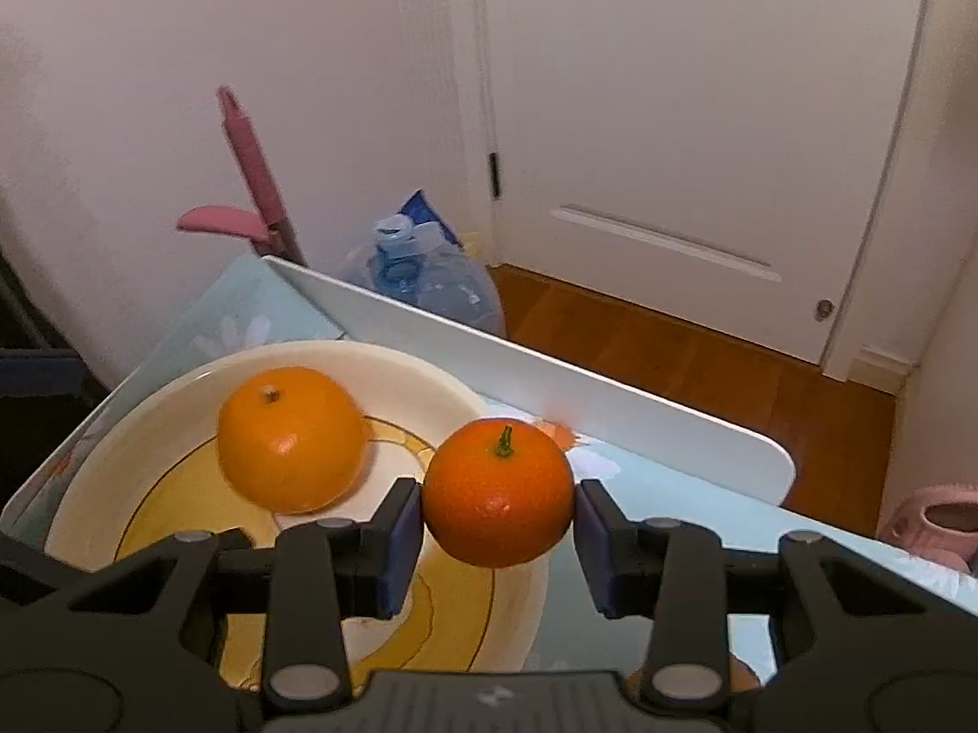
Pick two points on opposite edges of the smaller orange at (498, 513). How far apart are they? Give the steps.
Actual size: about 3.4 cm
Endpoints: (498, 417), (498, 569)
Size in pixels = 569 - 417 = 152 px
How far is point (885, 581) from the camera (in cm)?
7.1
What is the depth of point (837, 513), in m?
1.031
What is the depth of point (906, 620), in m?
0.059
